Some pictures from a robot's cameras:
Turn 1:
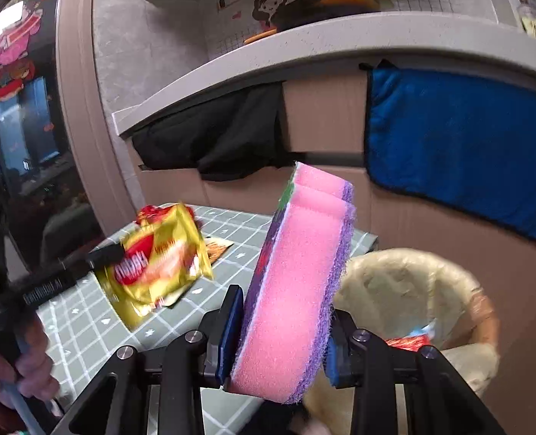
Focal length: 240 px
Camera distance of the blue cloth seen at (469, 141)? Around 21.1 centimetres.
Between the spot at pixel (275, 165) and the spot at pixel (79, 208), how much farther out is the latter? Around 63.2 centimetres.
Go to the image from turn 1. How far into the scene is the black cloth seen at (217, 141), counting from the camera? Around 49.2 centimetres.
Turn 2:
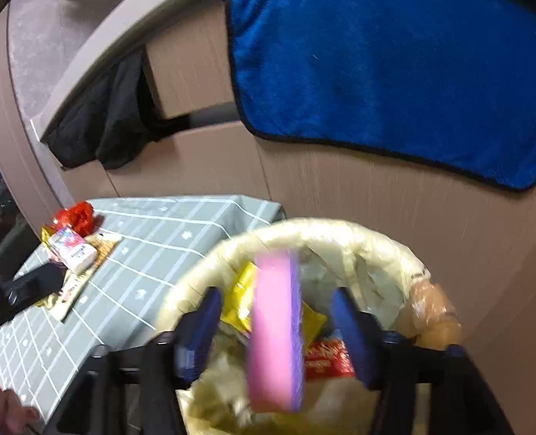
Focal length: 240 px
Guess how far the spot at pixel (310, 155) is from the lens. Around 25.6 centimetres.
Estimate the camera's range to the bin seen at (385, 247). Around 18.0 centimetres.
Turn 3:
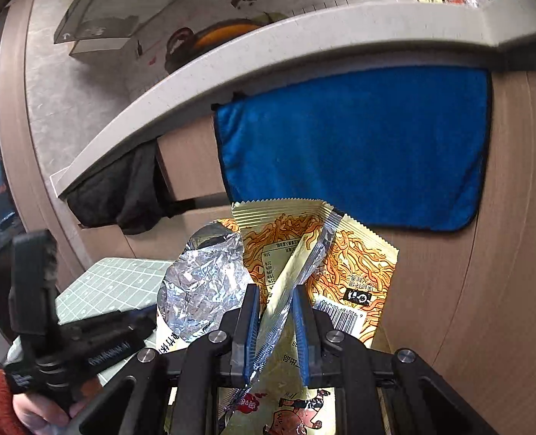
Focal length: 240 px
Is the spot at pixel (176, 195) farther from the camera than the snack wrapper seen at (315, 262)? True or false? True.
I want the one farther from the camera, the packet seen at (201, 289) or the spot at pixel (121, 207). The spot at pixel (121, 207).
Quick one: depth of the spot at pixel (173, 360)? Around 6.7 centimetres.
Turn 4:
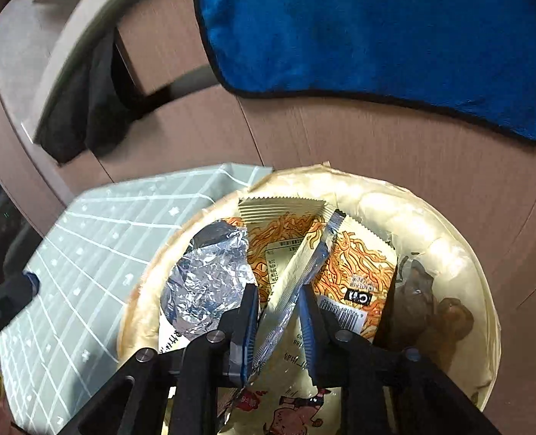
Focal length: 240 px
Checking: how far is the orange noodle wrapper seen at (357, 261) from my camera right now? Around 11.7 centimetres.
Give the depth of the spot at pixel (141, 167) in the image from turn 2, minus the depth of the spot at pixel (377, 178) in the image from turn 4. 16.8 centimetres.
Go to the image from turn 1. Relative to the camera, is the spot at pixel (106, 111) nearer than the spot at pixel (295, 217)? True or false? False.
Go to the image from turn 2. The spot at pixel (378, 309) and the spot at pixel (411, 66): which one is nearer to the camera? The spot at pixel (411, 66).
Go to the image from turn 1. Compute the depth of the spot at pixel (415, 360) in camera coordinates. Around 5.8 centimetres.
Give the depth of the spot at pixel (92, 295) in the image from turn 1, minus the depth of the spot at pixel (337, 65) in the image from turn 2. 16.9 centimetres.
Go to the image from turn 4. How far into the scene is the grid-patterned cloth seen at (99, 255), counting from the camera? Around 26.3 centimetres.
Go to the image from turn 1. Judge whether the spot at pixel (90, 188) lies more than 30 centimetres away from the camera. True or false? True.
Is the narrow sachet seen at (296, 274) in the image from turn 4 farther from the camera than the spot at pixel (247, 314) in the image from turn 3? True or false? True.
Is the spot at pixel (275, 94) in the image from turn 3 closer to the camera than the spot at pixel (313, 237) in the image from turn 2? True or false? False.
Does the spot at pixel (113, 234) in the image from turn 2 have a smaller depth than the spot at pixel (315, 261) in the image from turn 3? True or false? False.
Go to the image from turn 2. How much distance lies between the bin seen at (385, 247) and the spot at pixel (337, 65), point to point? Around 16.9 centimetres.
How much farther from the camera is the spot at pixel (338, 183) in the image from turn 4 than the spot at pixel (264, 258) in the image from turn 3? 5.1 centimetres.
